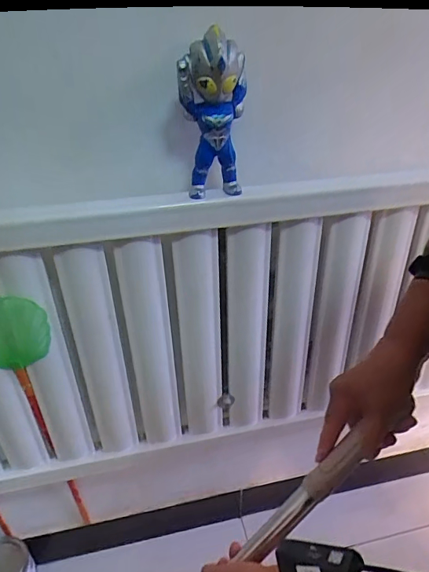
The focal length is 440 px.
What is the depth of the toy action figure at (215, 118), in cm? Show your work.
Edges: (212, 25), (225, 193)
Actual size ≈ 22.0 cm
Apparent size = √((225 − 212)² + (193 − 25)²) = 169 px
Distance = focal length × actual size ÷ apparent size = 440 × 22.0 ÷ 169 = 57.3 cm
